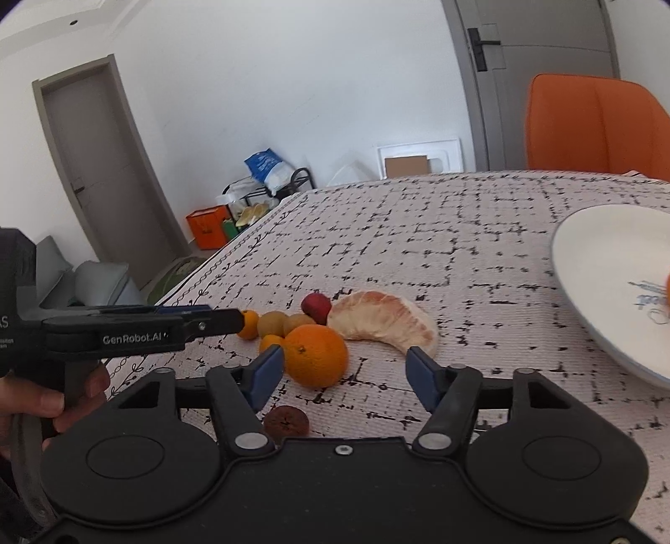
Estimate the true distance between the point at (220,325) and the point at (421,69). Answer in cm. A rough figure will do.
162

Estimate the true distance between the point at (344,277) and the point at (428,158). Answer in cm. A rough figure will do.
150

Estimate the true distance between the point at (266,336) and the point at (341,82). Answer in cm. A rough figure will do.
169

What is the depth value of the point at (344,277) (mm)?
282

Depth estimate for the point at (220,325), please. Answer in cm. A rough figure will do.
19

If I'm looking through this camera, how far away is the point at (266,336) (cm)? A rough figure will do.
22

